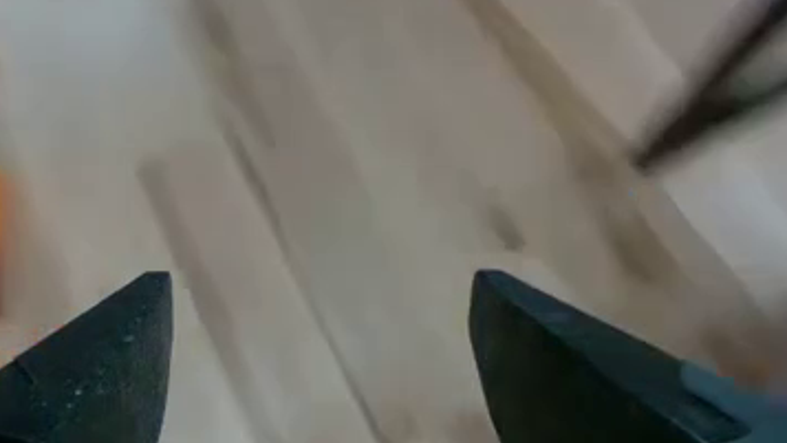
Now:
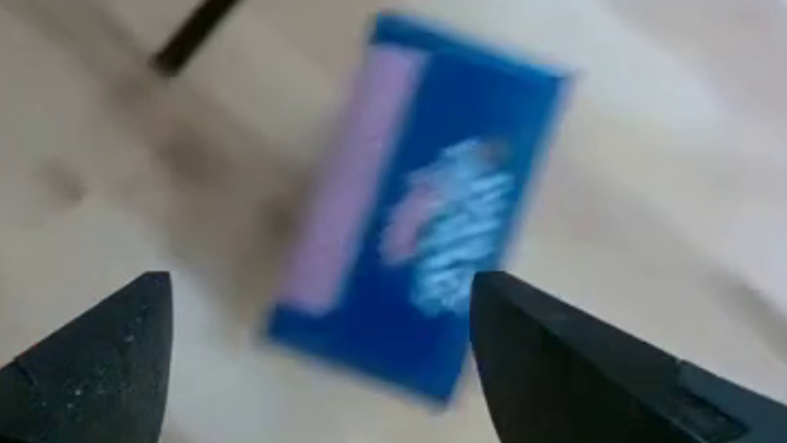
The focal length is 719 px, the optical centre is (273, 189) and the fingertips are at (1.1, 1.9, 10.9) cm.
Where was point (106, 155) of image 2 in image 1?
[555, 217]
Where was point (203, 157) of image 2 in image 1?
[655, 258]
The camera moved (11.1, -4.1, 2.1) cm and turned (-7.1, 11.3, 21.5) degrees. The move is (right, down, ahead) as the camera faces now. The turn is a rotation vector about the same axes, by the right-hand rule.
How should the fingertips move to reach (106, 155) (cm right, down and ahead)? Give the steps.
In image 1: (555, 217)
Lens distortion: small
With the camera's turn undone = (555, 217) rotated by (7.1, -11.3, -21.5) degrees = (381, 55)
Parallax in x = 381 − 106 = 275 px
Pixels from centre = 381 − 273 = 108 px
Depth = (focal length × move right − pixels from centre × move ahead) ÷ parallax = (719 × 11.1 − 108 × 2.1) ÷ 275 = (7980.9 − 226.8) ÷ 275 = 7754.1 ÷ 275 = 28.2 cm
Right of the camera = (x − centre x) × depth ÷ focal length = (106 − 273) × 28.2 ÷ 719 = -6.5 cm
Down from the camera = (y − centre y) × depth ÷ focal length = (155 − 189) × 28.2 ÷ 719 = -1.3 cm
From the fingertips = (right, down, depth) − fingertips = (-6.5, -1.3, 28.2) − (1.1, 1.9, 10.9) = (-7.6, -3.2, 17.3) cm
Would the fingertips close on that exact spot? no
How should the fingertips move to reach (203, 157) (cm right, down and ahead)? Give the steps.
In image 1: (655, 258)
Lens distortion: small
With the camera's turn undone = (655, 258) rotated by (7.1, -11.3, -21.5) degrees = (476, 59)
Parallax in x = 476 − 203 = 273 px
Pixels from centre = 476 − 273 = 203 px
Depth = (focal length × move right − pixels from centre × move ahead) ÷ parallax = (719 × 11.1 − 203 × 2.1) ÷ 273 = (7980.9 − 426.3) ÷ 273 = 7554.6 ÷ 273 = 27.7 cm
Right of the camera = (x − centre x) × depth ÷ focal length = (203 − 273) × 27.7 ÷ 719 = -2.7 cm
Down from the camera = (y − centre y) × depth ÷ focal length = (157 − 189) × 27.7 ÷ 719 = -1.2 cm
From the fingertips = (right, down, depth) − fingertips = (-2.7, -1.2, 27.7) − (1.1, 1.9, 10.9) = (-3.8, -3.1, 16.8) cm
Would the fingertips close on that exact spot? no
